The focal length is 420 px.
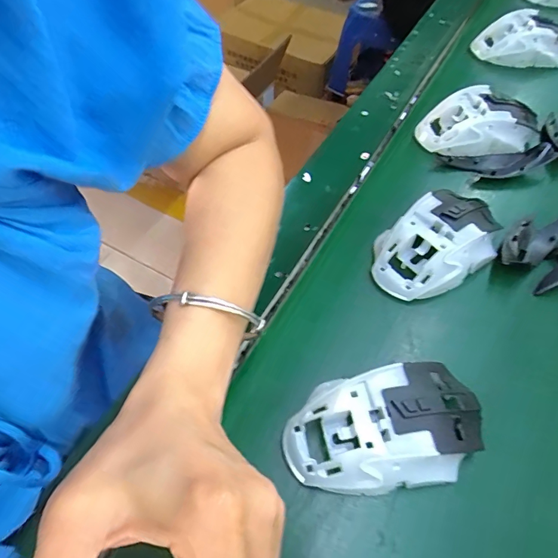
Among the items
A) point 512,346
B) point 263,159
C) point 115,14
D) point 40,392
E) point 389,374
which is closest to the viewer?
point 115,14

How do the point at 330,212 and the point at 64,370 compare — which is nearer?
the point at 64,370

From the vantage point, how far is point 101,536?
0.15 m

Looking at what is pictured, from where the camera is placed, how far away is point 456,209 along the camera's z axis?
0.31 m

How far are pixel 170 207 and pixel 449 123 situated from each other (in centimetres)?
102.9

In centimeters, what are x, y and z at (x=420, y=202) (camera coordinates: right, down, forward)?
(10.8, -5.9, 32.3)

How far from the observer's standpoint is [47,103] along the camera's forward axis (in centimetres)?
16.8

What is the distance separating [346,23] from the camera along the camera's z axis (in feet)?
3.83

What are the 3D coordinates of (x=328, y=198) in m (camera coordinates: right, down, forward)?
(0.042, -0.069, 0.364)

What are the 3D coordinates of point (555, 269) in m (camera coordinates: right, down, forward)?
(0.209, -0.007, 0.321)

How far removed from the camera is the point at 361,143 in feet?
1.33

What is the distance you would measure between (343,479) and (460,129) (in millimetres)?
317

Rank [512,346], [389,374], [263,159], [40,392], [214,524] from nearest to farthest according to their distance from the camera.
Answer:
[214,524]
[40,392]
[389,374]
[263,159]
[512,346]

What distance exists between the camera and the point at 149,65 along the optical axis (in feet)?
0.64

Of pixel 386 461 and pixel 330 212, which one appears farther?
pixel 330 212

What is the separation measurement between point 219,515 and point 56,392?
0.400ft

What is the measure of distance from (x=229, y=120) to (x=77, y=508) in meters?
0.23

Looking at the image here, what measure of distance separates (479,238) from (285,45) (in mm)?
1201

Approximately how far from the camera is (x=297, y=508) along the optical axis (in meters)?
0.24

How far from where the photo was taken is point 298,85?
4.591 feet

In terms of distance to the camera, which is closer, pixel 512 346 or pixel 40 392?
pixel 40 392

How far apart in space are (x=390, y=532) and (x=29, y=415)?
198 mm

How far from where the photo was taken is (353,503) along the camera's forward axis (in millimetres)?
241
